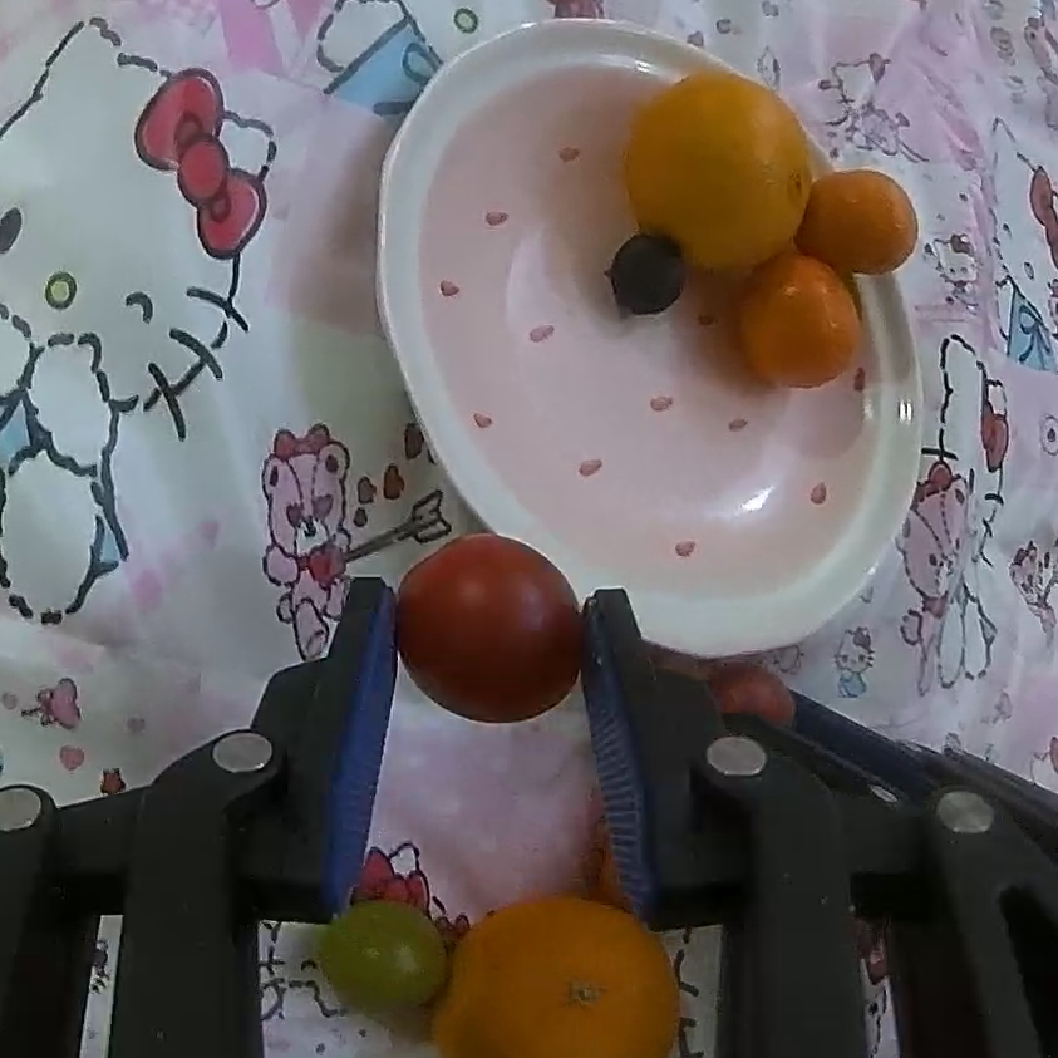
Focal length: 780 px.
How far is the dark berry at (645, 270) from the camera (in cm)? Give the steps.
Actual size ≈ 2.4 cm
Endpoints: (634, 236), (659, 312)
Size in the image = √((659 − 634)² + (312 − 236)²) = 80 px
Distance from the camera = focal length × actual size / size in the image = 780 × 2.4 / 80 = 23.4 cm
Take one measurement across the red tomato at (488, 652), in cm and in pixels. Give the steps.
Actual size ≈ 3.1 cm
Endpoints: (488, 535), (488, 721)
Size in the image = 721 − 535 = 186 px
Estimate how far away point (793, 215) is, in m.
0.218
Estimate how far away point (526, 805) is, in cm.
18.4
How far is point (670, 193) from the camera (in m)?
0.213
